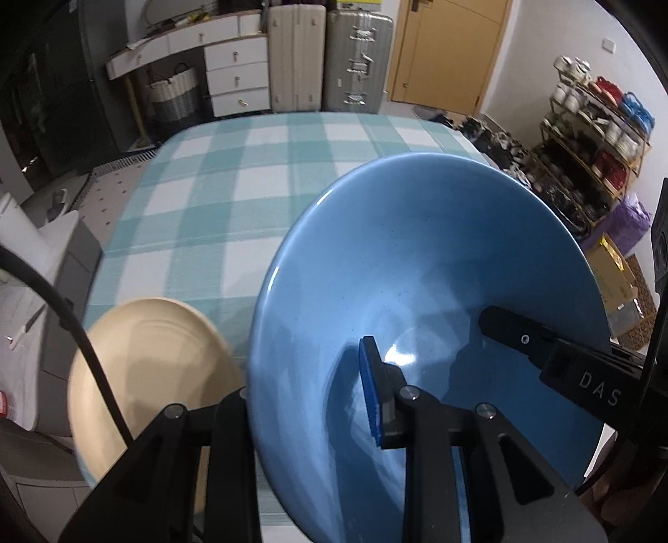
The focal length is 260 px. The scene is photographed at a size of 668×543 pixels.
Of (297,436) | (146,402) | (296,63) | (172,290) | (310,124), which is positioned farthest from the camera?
(296,63)

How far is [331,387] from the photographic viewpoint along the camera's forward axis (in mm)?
109

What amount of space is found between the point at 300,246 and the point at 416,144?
1.536ft

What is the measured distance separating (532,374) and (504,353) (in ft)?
0.081

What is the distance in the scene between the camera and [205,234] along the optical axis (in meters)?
0.287

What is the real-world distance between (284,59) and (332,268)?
57.66 inches

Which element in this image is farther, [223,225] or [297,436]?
[223,225]

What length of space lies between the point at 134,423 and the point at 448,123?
6.174 feet

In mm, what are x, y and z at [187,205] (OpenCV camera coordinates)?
(-205, -102, 313)

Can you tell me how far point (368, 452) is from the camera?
0.104m

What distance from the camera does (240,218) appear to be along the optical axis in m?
0.303

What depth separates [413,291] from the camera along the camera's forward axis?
0.147 metres

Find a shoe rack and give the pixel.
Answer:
[593,138]

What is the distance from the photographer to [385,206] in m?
0.112

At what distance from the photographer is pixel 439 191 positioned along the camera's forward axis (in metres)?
0.116

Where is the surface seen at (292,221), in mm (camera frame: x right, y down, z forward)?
(-47, -68, 305)

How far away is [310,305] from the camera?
95 mm

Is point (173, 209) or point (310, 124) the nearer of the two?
point (173, 209)

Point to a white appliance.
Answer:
(19, 233)
